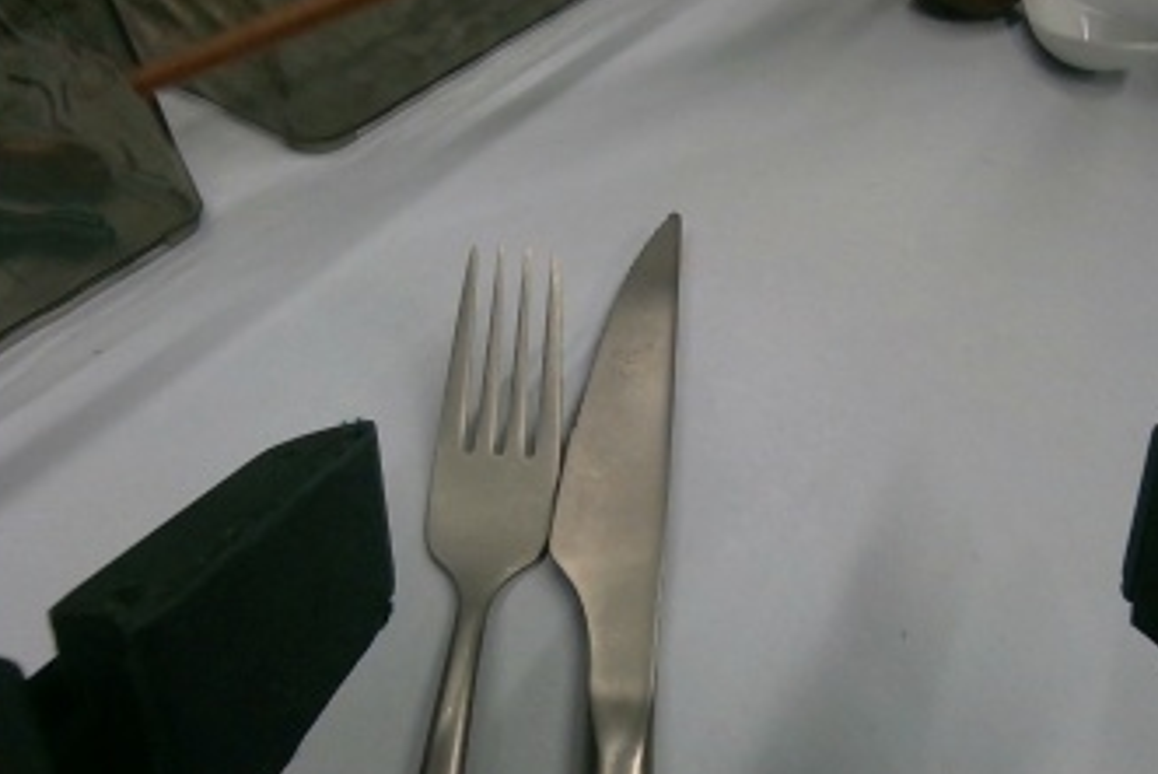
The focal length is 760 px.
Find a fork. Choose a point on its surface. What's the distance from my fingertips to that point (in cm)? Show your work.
Where the fingertips would meet: pixel (754, 450), depth: about 11.4 cm
Fork: pixel (495, 474), depth: about 14.7 cm
Ahead = object depth - fingertip depth = 14.7 - 11.4 = 3.3 cm
Right of the fingertips: about -4.7 cm
Down from the fingertips: about 0.7 cm
Straight-line distance = sqrt(ahead^2 + right^2 + down^2) = sqrt(3.3^2 + (-4.7)^2 + 0.7^2) = 5.8 cm
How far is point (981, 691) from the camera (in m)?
0.134
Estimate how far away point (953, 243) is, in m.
0.212
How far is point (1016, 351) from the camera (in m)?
0.189
